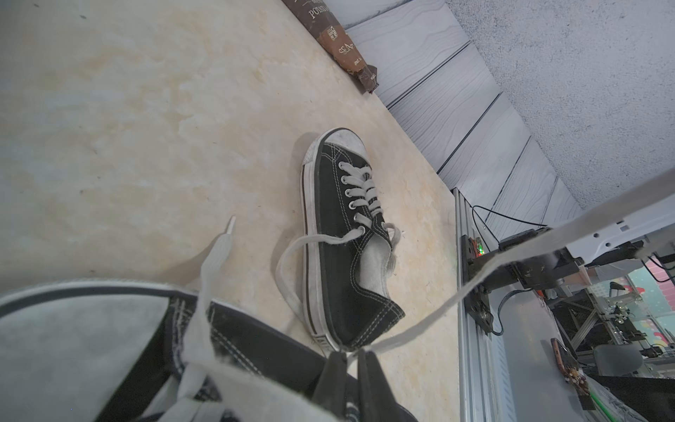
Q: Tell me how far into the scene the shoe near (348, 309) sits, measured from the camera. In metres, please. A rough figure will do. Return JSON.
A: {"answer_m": 0.19}
